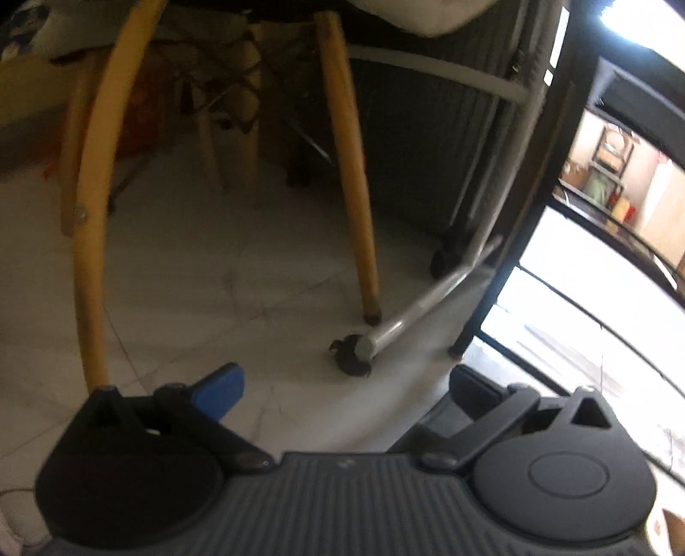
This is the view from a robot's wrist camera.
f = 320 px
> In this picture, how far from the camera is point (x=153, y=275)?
The estimated depth of point (x=153, y=275) from the camera is 40.6 cm.
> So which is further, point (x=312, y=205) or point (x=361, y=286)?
Between point (x=361, y=286) and point (x=312, y=205), the one that lies farther from the camera is point (x=312, y=205).
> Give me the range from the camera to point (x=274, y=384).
Measured from the camera, point (x=274, y=384) is 32.7 cm away.
